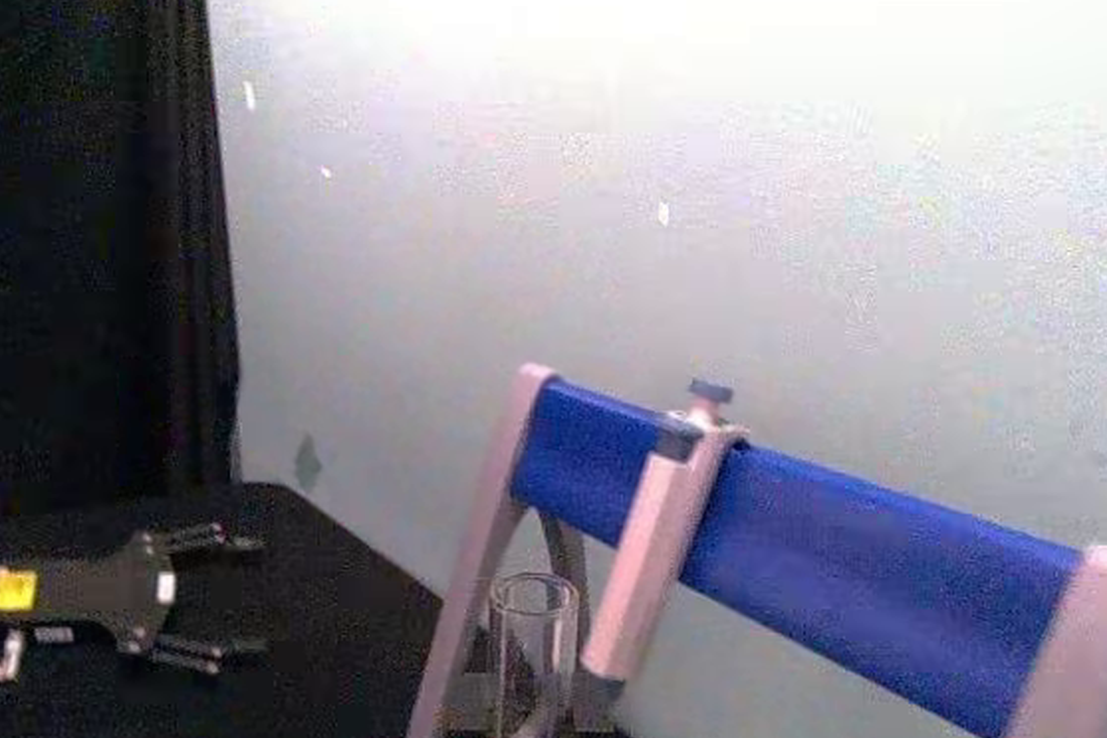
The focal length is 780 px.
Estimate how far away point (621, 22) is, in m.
0.478
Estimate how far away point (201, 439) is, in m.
1.056
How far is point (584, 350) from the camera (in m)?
0.550
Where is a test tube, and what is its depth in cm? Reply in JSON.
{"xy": [524, 639], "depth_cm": 13.9}
